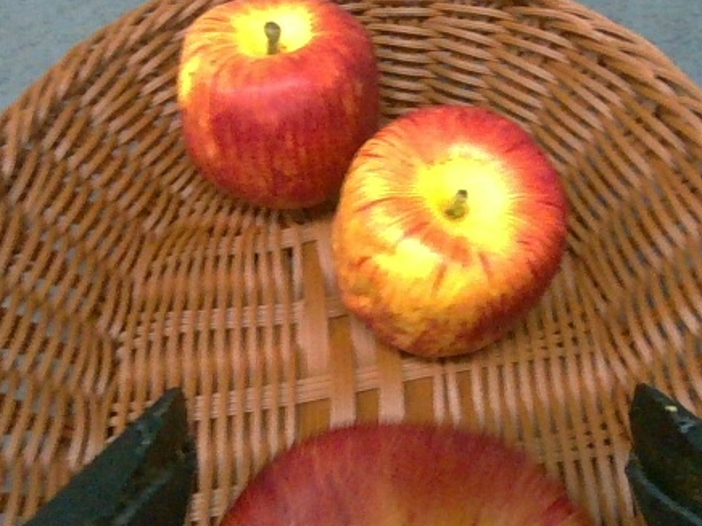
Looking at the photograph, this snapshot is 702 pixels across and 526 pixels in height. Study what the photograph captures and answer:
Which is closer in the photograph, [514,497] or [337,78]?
[514,497]

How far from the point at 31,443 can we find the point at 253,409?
0.064 m

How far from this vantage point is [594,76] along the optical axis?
0.225 metres

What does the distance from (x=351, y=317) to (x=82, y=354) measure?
8.9cm

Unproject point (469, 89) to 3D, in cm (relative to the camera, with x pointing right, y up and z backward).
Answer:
(4.7, 6.9, -25.6)

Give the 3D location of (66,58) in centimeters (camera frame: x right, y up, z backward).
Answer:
(-10.0, 7.2, -22.3)

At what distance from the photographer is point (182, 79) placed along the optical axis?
20.4 cm

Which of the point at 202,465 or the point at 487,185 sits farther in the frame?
the point at 202,465

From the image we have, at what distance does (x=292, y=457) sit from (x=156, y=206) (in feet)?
0.548

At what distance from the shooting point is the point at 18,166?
0.656 feet

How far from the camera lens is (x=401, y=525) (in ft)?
0.293

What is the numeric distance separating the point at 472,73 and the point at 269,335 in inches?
5.06

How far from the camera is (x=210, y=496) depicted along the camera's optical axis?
186 mm

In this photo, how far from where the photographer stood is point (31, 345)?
0.191 m

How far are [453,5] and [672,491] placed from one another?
0.661ft

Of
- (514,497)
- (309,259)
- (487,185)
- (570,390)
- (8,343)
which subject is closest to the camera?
(514,497)

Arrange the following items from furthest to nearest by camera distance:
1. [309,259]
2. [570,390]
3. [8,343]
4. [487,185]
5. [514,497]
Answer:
[309,259] → [570,390] → [8,343] → [487,185] → [514,497]

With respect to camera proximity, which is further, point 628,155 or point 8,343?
point 628,155

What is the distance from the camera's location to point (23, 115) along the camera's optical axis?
8.12 inches

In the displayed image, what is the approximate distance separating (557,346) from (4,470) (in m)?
0.172

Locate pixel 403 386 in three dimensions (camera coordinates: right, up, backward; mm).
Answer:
(17, -40, -207)

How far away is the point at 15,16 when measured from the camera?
0.348m

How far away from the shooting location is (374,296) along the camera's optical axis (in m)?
0.177
